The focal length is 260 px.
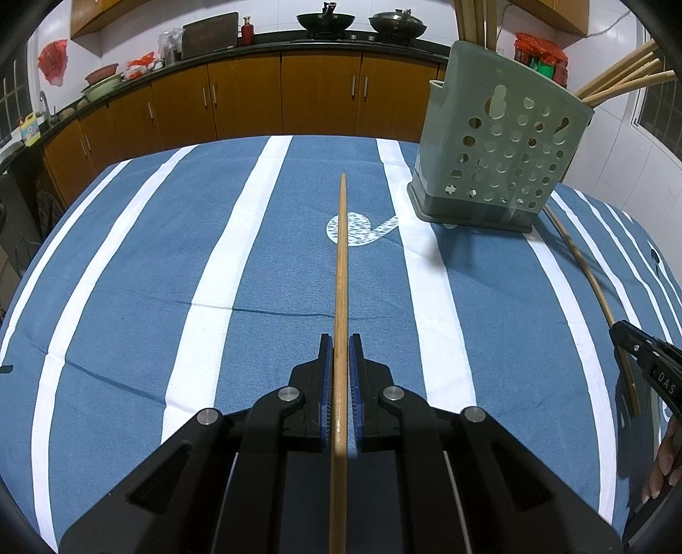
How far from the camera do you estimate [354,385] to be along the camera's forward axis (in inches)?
3.32

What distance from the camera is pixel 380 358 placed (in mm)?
128

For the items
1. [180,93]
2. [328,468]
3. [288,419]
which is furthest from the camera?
[180,93]

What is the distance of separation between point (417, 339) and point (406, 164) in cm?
20.5

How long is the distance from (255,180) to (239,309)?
0.458 ft

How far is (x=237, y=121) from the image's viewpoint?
113.6 centimetres

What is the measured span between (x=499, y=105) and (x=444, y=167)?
0.210 feet

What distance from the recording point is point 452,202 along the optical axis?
0.190 metres

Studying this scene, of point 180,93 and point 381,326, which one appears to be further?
point 180,93

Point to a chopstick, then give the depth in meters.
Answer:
[341,264], 0.156 meters

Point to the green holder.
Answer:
(499, 149)

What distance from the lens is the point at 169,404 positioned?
10.2 cm

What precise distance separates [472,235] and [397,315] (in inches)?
4.23

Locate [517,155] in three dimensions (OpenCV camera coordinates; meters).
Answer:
(0.133, -0.091, 0.149)

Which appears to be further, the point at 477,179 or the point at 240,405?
the point at 477,179

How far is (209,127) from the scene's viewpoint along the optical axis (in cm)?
113.7

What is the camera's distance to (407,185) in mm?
236

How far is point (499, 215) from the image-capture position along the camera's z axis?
19.7cm

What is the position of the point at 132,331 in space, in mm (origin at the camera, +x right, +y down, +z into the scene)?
(-130, 34, 124)

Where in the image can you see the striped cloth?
[141,273]
